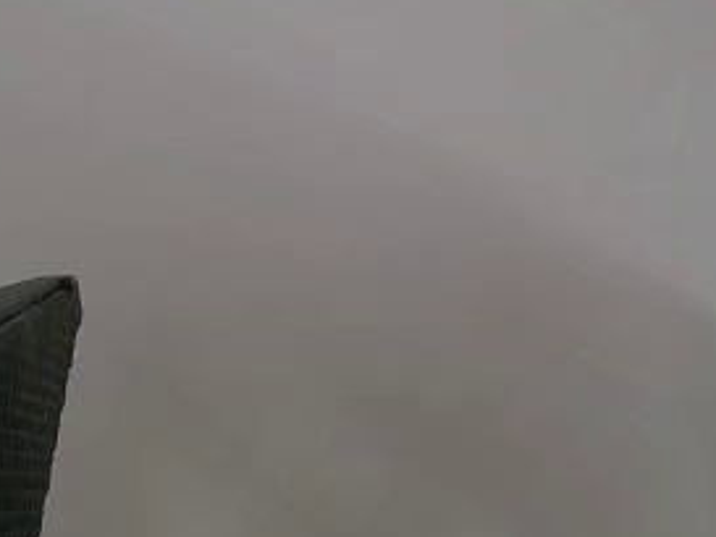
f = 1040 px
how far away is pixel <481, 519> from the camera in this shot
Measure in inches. Along the camera's viewing axis, pixel <481, 519> is 4.7 in out.
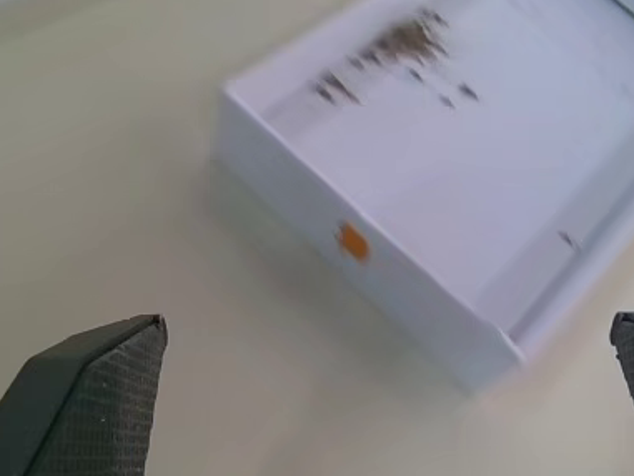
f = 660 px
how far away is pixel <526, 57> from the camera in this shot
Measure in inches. Along the camera's viewing axis, pixel <526, 57> is 10.0 in out.
